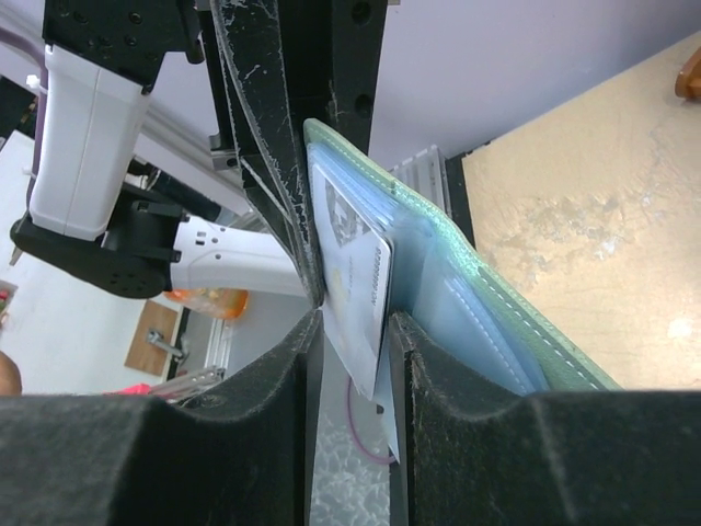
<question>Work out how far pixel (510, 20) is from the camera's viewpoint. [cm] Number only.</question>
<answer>52.9</answer>
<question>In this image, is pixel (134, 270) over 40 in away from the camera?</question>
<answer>nope</answer>
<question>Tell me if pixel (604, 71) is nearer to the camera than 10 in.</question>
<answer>nope</answer>
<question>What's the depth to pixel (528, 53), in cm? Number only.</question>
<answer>56.4</answer>
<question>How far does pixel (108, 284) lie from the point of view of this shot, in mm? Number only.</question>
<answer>401</answer>
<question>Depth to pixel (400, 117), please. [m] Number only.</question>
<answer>0.662</answer>
